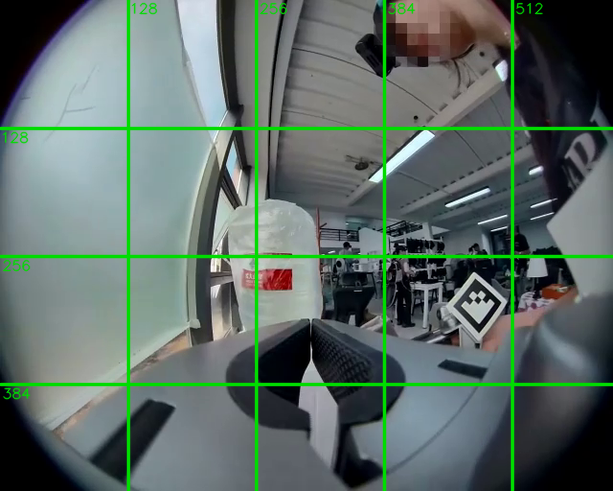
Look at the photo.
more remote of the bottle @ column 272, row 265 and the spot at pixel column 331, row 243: the spot at pixel column 331, row 243
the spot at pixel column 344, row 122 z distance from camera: 1.45m
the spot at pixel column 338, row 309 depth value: 1.59m
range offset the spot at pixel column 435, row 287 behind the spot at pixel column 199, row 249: 1.36m
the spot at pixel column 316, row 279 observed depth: 0.45m
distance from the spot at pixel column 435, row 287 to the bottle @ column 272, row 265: 3.01m
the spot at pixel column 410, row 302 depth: 2.22m
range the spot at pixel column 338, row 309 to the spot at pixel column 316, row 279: 1.33m
